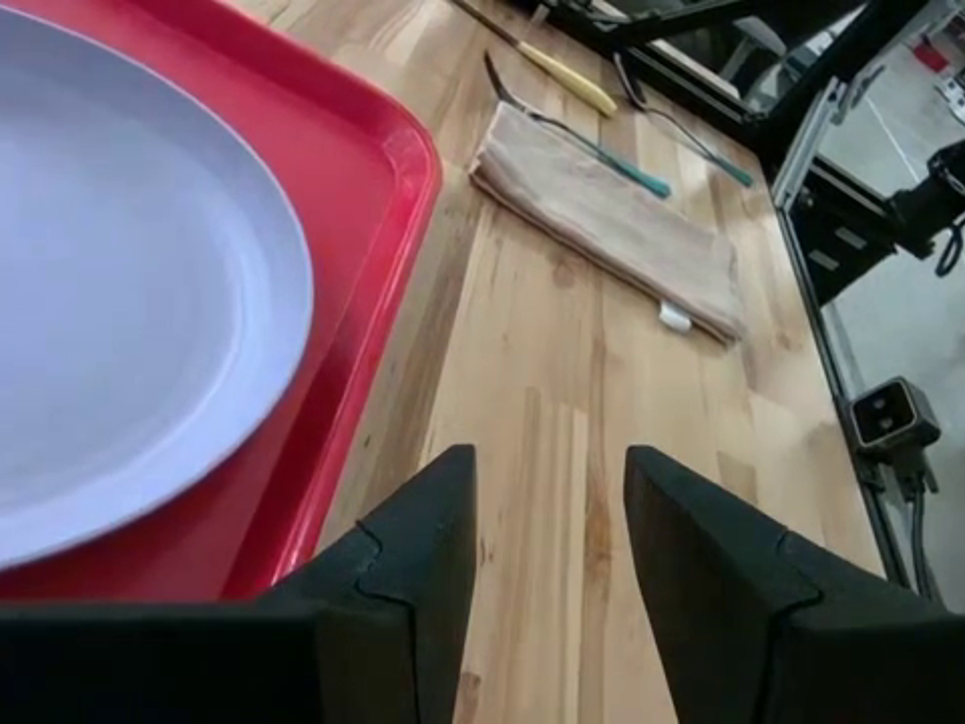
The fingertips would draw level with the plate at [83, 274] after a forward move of 15.8 cm.
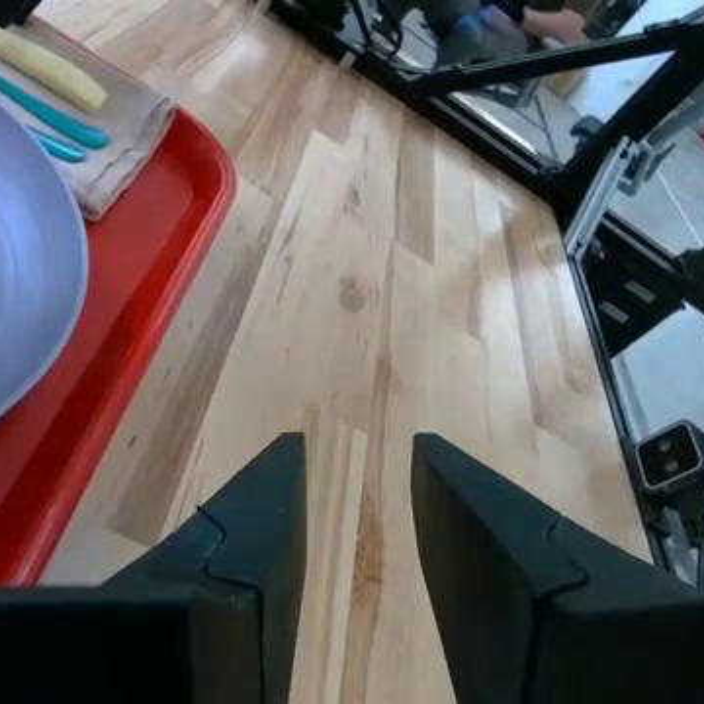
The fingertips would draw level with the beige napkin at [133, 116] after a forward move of 31.5 cm.
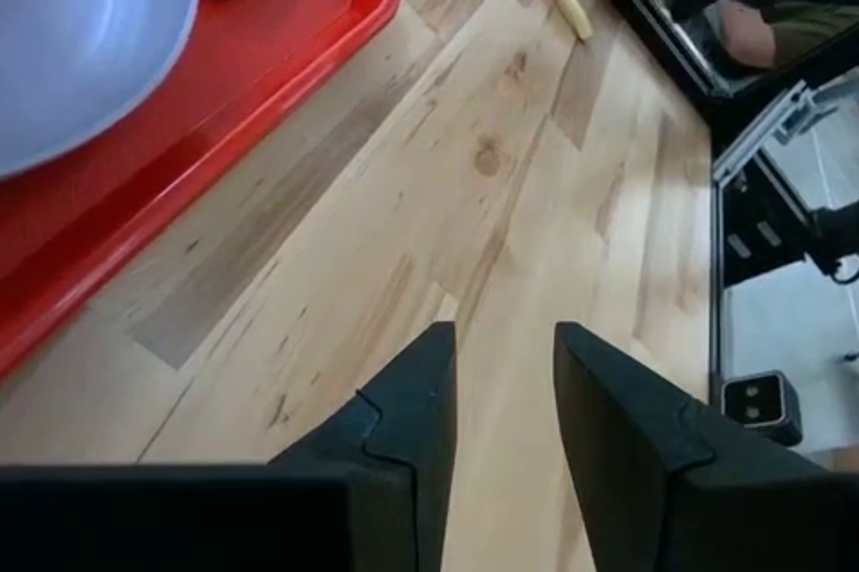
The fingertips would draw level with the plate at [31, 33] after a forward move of 11.9 cm.
